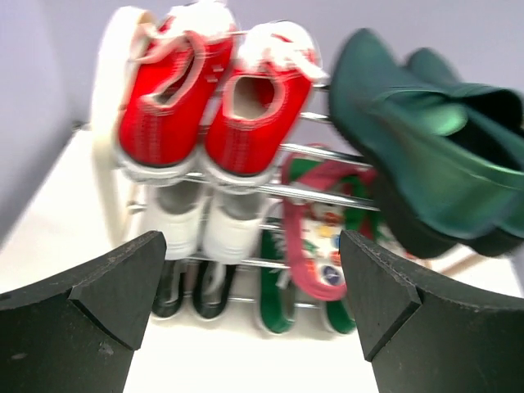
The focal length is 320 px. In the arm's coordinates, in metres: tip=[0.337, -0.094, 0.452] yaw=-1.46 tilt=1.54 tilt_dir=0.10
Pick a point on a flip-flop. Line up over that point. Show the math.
Flip-flop: pixel (275, 304)
Spot straight below the gripper: (181, 379)
Error right in the picture ~ 0.126 m
Error up in the picture ~ 0.098 m
Picture right, in the arm's axes = (cos(yaw), sin(yaw)) = (cos(-1.46), sin(-1.46)) = (0.111, -0.994)
Picture up, in the arm's axes = (-sin(yaw), cos(yaw)) = (0.994, 0.111)
Move = error right * picture right + error up * picture up = 0.126 * (0.111, -0.994) + 0.098 * (0.994, 0.111) = (0.111, -0.114) m
Goal = tip + move = (0.337, -0.094) + (0.111, -0.114) = (0.448, -0.208) m
Distance to move = sqrt(0.111**2 + (-0.114)**2) = 0.159 m
Lined up already (within 0.02 m)? 0.159 >= 0.02, so no
